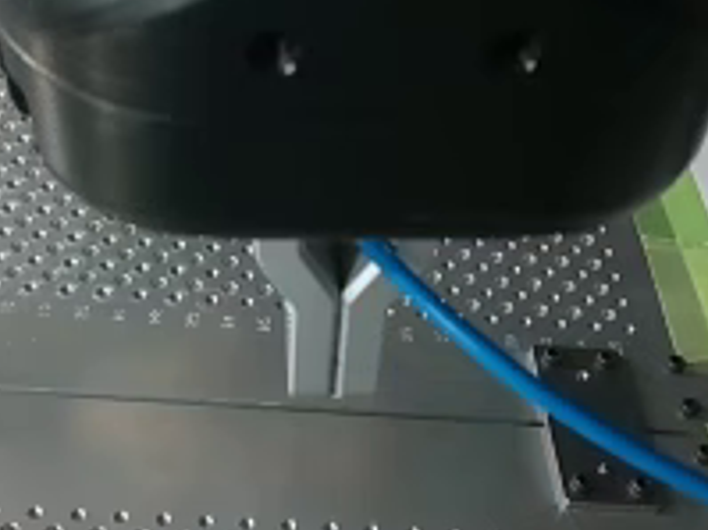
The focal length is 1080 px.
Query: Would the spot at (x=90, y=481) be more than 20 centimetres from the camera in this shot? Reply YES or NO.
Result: YES
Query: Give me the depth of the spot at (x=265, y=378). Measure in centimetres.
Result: ~56.5 centimetres
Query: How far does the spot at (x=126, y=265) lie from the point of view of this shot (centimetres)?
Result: ~60.2 centimetres
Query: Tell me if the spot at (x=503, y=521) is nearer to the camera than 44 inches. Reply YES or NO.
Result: YES
